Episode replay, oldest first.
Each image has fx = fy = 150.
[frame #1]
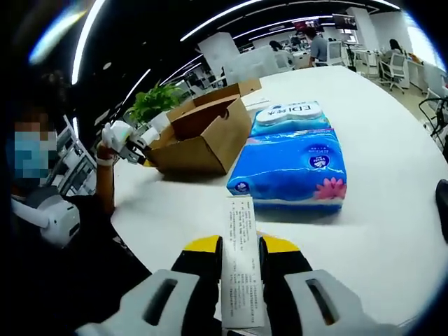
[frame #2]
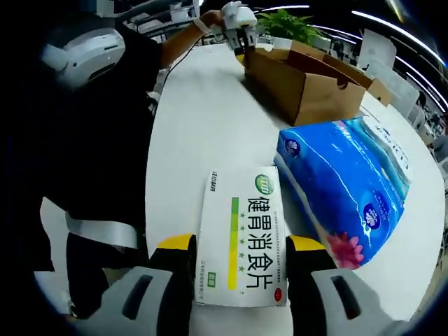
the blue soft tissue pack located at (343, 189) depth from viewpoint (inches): 3.3
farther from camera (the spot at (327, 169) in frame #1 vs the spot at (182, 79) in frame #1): spot at (182, 79) in frame #1
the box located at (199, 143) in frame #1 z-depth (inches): 9.5
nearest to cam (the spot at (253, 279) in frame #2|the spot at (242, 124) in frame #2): spot at (253, 279) in frame #2
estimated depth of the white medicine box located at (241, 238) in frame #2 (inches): 3.9
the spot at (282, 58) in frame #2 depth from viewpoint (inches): 13.0
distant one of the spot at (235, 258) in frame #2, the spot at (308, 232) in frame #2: spot at (308, 232) in frame #2
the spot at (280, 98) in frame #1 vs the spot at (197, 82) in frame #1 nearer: spot at (280, 98) in frame #1
